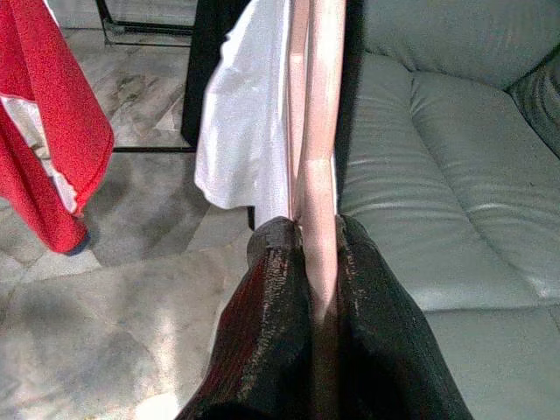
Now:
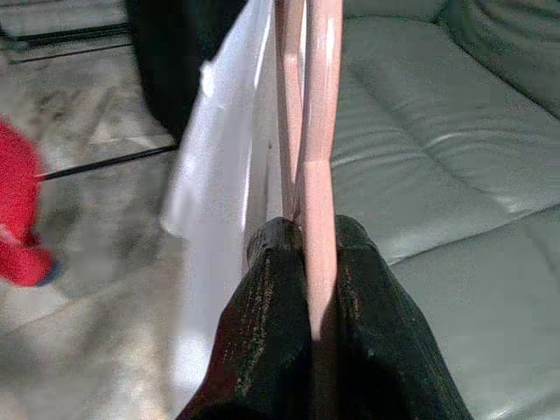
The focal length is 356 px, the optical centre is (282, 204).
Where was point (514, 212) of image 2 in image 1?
[545, 296]
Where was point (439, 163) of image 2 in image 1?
[478, 229]
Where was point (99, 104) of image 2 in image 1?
[172, 95]
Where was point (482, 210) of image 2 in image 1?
[511, 286]
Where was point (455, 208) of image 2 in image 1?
[484, 277]
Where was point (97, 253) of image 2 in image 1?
[135, 229]
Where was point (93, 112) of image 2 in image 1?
[164, 100]
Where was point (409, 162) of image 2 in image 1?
[448, 221]
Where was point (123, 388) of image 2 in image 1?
[127, 360]
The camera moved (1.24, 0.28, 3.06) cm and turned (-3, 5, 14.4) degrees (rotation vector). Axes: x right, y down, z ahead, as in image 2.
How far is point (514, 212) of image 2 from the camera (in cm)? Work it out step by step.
In image 1: (545, 296)
Lens distortion: small
Without the rotation = (545, 296) rotated by (3, -5, -14.4) degrees = (509, 212)
Disparity in x = 509 − 514 = -5 px, too small to triangulate
Estimated depth ≈ 52.3 cm
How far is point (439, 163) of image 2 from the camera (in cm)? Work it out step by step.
In image 1: (478, 229)
Lens distortion: small
Without the rotation = (478, 229) rotated by (3, -5, -14.4) degrees = (438, 166)
Disparity in y = 166 − 163 = 3 px, too small to triangulate
Estimated depth ≈ 57.3 cm
